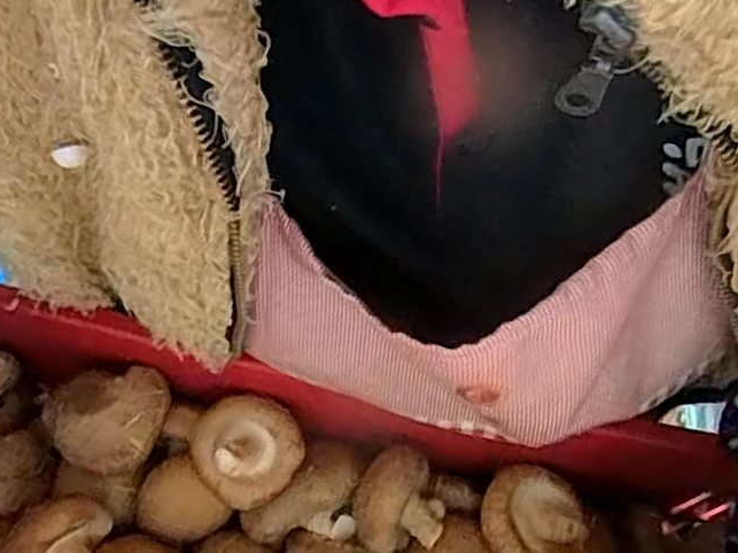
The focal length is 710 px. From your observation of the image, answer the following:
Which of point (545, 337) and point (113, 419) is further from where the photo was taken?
point (113, 419)

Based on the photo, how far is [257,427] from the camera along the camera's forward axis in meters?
0.328

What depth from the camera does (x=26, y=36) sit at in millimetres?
195

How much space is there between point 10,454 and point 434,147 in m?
0.249

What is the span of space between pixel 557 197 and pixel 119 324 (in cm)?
21.1

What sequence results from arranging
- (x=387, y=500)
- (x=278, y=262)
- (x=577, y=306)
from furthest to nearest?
1. (x=387, y=500)
2. (x=278, y=262)
3. (x=577, y=306)

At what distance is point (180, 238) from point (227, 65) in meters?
0.066

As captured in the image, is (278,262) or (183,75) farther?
(278,262)

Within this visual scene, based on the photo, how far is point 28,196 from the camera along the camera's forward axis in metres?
0.236

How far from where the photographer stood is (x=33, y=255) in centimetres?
25.9

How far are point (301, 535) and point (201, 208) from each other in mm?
188

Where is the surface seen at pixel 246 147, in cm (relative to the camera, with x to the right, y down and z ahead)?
(-3.4, -3.6, 19.5)

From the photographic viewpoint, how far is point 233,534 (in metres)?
0.343

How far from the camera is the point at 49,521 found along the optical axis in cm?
29.1

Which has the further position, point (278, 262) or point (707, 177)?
point (278, 262)

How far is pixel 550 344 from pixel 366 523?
0.143m

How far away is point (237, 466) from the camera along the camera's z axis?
309 millimetres

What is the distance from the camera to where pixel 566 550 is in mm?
314

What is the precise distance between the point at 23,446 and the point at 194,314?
14.1 cm

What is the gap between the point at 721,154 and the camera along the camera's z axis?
0.196 metres

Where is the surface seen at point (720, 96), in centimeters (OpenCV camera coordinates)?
(9.0, -4.6, 18.6)

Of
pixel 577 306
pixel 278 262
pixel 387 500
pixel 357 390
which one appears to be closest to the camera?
pixel 577 306

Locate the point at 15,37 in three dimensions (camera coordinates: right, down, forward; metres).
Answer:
(-0.097, -0.066, 0.194)
